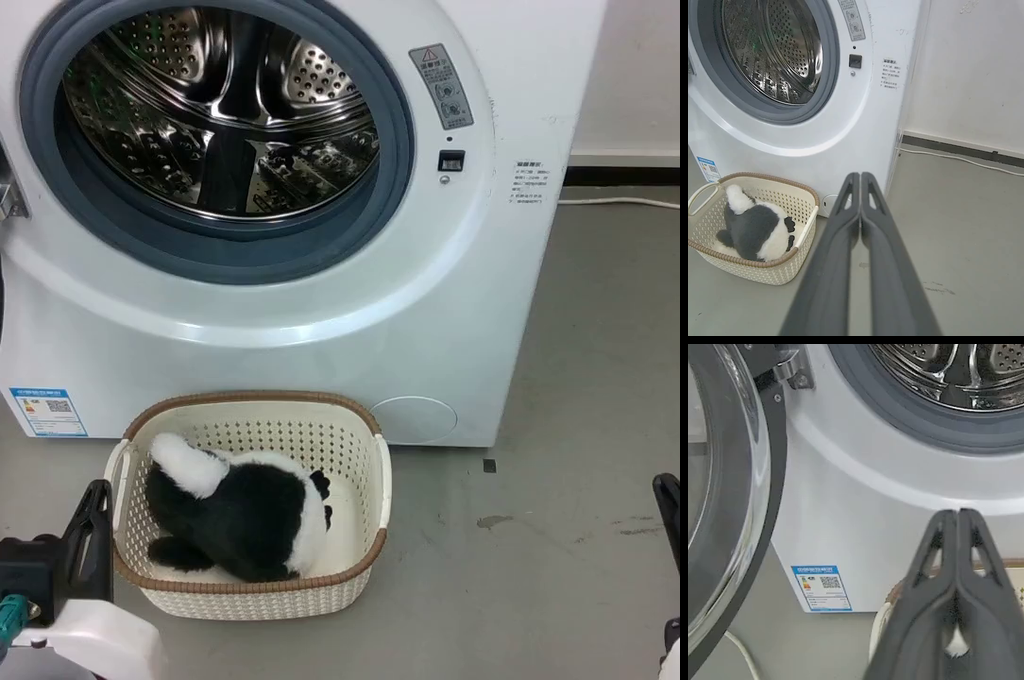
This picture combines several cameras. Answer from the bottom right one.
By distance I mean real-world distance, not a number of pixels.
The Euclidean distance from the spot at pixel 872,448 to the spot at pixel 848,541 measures 147 mm.
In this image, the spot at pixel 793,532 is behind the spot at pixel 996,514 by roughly 98 mm.
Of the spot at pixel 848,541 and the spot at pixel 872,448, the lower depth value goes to the spot at pixel 872,448.
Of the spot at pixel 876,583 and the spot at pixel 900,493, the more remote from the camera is the spot at pixel 876,583.
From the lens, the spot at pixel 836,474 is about 523 mm away.
